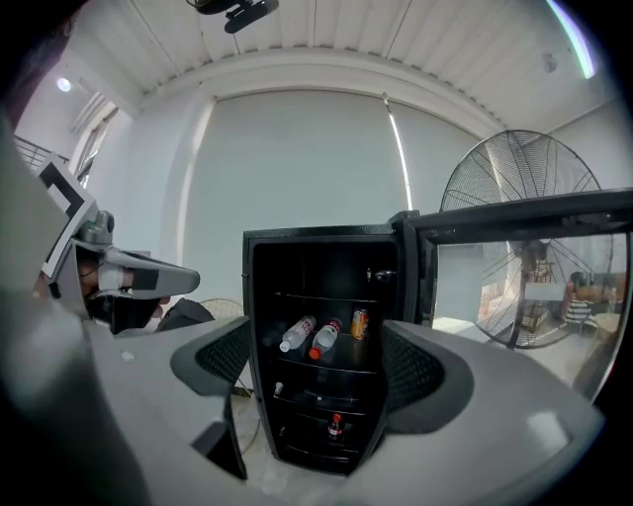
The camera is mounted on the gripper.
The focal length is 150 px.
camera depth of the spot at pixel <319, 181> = 37 in
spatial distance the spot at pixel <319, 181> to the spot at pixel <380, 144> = 23 in
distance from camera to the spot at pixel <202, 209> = 38 in
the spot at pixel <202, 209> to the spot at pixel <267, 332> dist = 42 in
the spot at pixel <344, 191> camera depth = 37 in
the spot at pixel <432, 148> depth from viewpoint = 35 in
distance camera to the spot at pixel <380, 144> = 37 in
